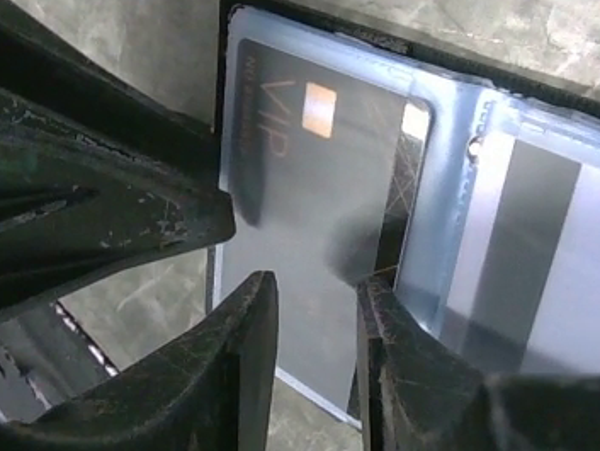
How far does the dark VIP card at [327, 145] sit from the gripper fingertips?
30 mm
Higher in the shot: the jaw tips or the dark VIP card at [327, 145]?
the dark VIP card at [327, 145]
